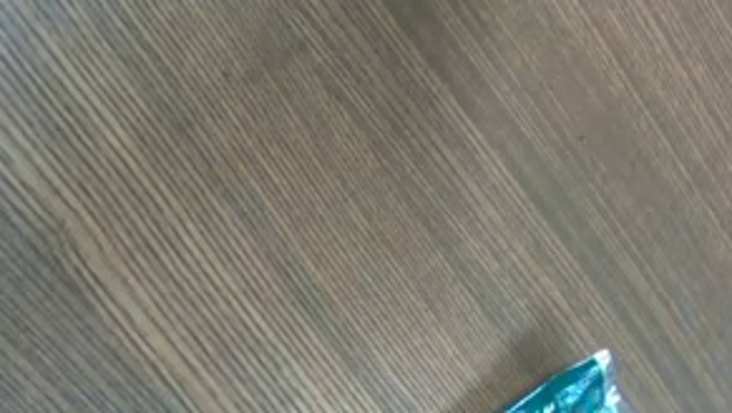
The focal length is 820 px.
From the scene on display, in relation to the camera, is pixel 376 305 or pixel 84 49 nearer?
pixel 84 49

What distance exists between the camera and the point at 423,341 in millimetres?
287

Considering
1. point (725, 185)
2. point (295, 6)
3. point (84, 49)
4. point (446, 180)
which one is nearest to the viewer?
point (84, 49)

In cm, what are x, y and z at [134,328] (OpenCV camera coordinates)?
(-6.9, 3.6, 24.4)

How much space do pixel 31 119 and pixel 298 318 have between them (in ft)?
0.335

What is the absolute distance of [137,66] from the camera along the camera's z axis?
242 millimetres

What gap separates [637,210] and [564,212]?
0.119 ft

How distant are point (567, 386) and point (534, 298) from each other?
3.4 centimetres

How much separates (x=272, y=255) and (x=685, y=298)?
0.180 m

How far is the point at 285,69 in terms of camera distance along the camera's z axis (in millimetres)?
262

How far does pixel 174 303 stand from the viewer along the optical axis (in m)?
0.249

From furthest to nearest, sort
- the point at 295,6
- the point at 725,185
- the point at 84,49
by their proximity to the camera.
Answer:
the point at 725,185 > the point at 295,6 > the point at 84,49

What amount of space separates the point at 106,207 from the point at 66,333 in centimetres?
3.8

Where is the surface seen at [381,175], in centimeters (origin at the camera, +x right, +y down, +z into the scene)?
(0.5, -1.1, 27.8)

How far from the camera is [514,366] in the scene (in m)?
0.303

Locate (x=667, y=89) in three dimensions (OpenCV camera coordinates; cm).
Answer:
(12.2, -4.8, 33.3)

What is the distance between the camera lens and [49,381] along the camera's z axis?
234 millimetres

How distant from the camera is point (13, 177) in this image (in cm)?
22.8

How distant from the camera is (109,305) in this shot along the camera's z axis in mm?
240

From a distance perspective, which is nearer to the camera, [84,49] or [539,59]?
[84,49]

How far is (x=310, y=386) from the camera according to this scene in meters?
0.269

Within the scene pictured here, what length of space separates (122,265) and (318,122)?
77mm

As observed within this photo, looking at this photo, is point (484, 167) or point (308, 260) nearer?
point (308, 260)
